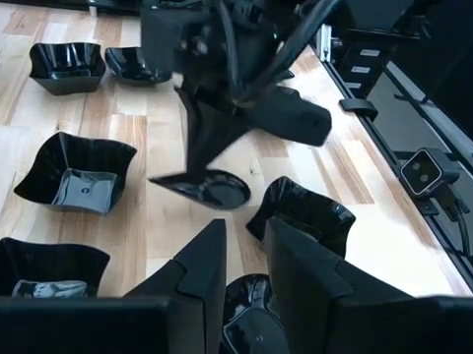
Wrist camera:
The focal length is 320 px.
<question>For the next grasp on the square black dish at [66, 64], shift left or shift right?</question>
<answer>left</answer>
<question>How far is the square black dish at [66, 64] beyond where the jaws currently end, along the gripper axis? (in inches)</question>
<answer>14.9</answer>
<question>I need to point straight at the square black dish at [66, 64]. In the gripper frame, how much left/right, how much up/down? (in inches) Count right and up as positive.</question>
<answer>[-8.9, 2.2]</answer>
